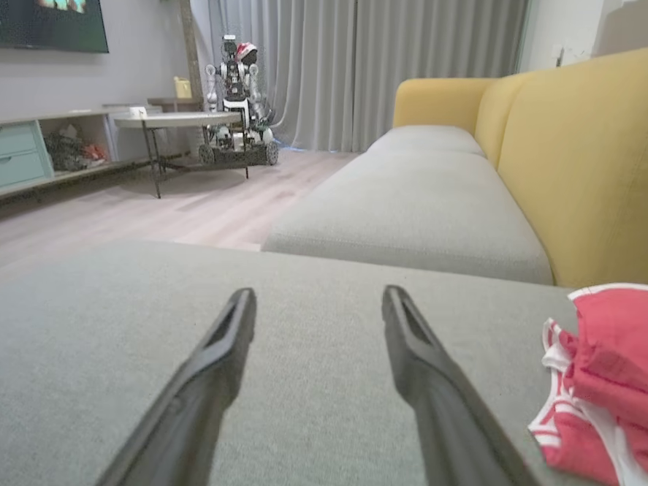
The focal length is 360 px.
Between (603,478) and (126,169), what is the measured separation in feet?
11.328

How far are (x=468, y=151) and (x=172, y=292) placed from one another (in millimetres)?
1500

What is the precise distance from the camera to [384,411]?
0.256 meters

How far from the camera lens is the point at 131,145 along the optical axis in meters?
2.588

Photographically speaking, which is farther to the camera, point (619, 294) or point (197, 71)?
point (197, 71)

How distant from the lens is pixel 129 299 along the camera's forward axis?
0.408 meters

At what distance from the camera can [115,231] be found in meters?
1.703

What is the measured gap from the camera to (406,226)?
708 millimetres

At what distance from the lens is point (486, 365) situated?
29.7 centimetres

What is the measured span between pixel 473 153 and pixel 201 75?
9.303ft

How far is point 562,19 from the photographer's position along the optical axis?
200.1 centimetres

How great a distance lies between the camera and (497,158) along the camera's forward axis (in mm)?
1567

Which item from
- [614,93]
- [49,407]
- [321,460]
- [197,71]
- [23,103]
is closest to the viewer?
[321,460]

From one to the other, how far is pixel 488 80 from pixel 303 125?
1.977 metres

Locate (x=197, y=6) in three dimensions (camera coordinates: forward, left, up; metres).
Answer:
(3.610, 1.242, 2.322)

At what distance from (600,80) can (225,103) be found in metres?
2.801

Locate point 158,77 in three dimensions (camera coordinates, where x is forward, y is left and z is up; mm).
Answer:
(3231, 1465, 1469)

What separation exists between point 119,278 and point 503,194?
0.912 metres

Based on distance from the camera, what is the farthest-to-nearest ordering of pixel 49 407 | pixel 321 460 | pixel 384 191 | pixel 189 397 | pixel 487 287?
pixel 384 191 > pixel 487 287 > pixel 49 407 > pixel 321 460 > pixel 189 397

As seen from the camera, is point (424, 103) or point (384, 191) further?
point (424, 103)

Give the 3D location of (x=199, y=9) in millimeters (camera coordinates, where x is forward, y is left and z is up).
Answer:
(3634, 1228, 2308)

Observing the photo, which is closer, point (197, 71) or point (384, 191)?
point (384, 191)

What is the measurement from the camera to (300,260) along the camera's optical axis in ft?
1.696
